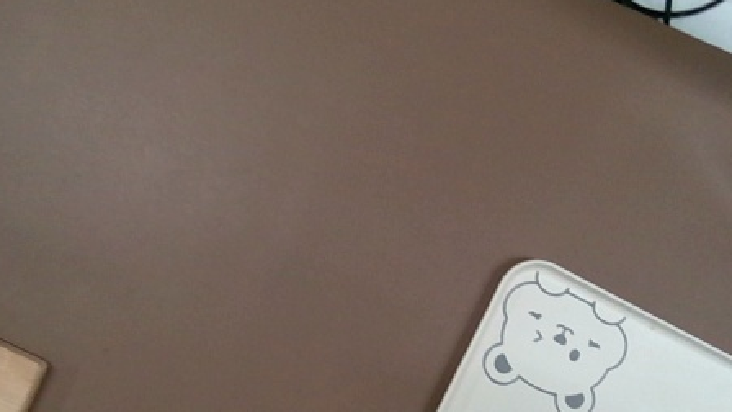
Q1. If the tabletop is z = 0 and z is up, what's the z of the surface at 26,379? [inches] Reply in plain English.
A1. It's 0.6 inches up.

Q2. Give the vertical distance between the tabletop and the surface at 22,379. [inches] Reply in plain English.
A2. It's 0.6 inches up.

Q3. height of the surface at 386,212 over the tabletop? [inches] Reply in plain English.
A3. It's 0.0 inches up.

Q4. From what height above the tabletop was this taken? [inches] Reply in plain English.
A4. It's 21.1 inches up.

